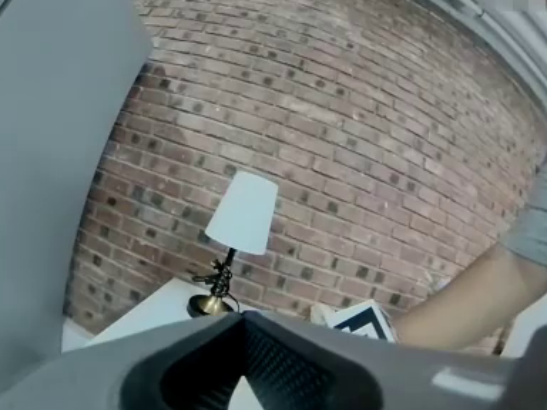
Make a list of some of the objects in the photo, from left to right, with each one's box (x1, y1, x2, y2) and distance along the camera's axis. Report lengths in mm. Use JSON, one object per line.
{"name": "white table lamp", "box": [188, 172, 278, 317], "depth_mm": 493}
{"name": "white box", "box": [325, 300, 396, 343], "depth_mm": 204}

